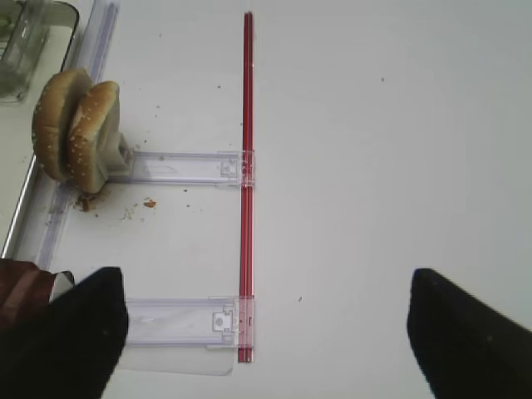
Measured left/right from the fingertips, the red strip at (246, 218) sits 1.8 cm left.
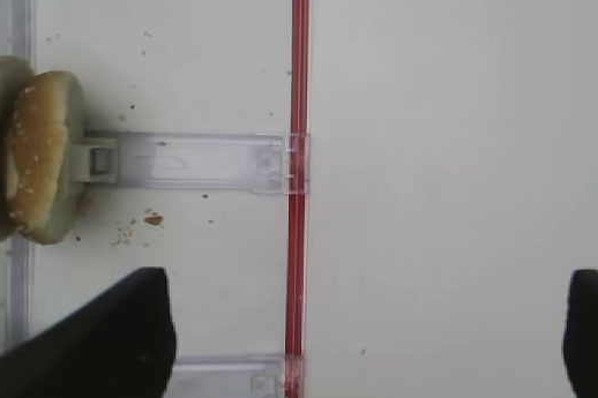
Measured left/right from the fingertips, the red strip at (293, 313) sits 4.7 cm left.
